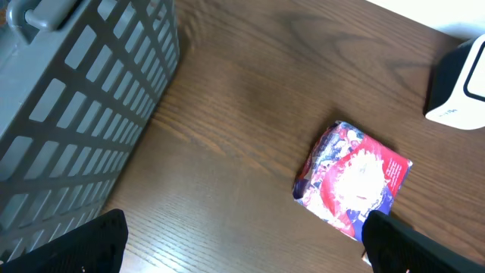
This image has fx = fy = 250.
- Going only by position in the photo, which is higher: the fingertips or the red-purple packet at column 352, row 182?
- The red-purple packet at column 352, row 182
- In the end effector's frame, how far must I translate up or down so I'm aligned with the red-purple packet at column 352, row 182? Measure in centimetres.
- 12.2 cm down
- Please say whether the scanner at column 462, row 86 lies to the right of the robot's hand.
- Yep
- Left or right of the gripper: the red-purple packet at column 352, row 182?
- Right
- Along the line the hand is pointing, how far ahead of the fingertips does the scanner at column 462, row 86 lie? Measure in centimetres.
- 27.9 cm
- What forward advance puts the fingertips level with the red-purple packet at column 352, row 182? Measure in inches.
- 7.6 in
